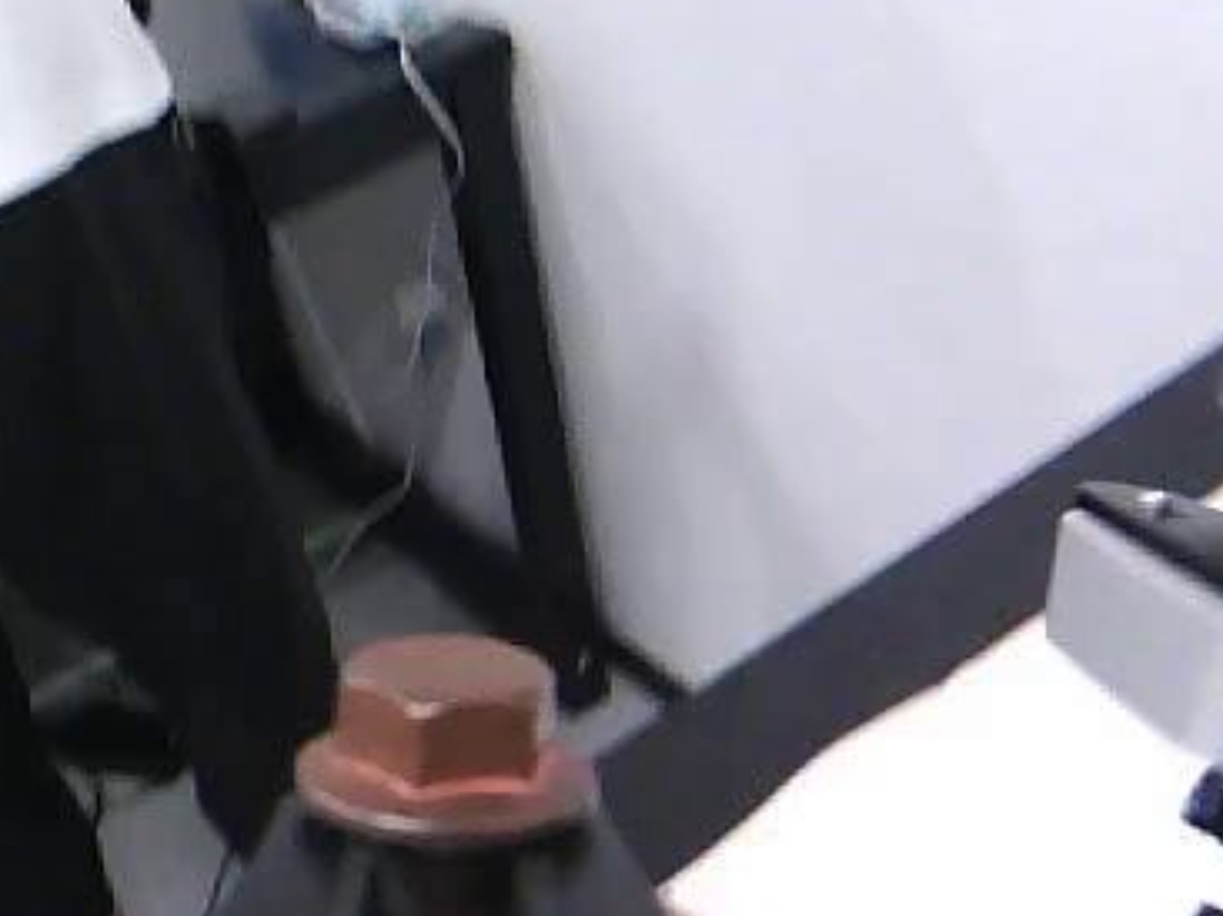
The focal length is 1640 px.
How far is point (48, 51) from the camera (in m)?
0.758
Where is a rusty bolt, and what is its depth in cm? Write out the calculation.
Position in the image: (439, 750)
Edge pixels: (319, 738), (549, 738)
Apparent size = 549 - 319 = 230 px
Real size ~ 1.6 cm
Distance = focal length * real size / apparent size = 1640 * 1.6 / 230 = 11.4 cm
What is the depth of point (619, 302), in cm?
142.6
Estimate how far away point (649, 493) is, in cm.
156.0
